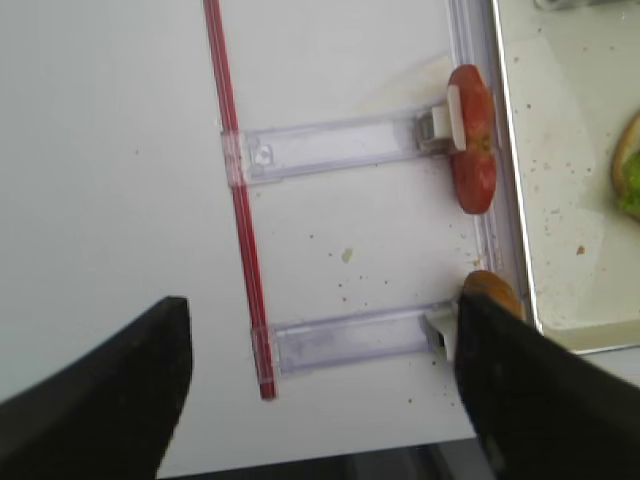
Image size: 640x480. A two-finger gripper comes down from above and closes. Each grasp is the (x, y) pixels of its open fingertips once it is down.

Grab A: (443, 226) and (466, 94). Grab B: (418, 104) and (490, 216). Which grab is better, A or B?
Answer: B

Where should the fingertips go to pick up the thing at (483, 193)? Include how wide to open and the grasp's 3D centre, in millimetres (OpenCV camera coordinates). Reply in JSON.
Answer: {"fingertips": [[411, 150], [498, 138]], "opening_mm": 56, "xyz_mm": [86, -46, 314]}

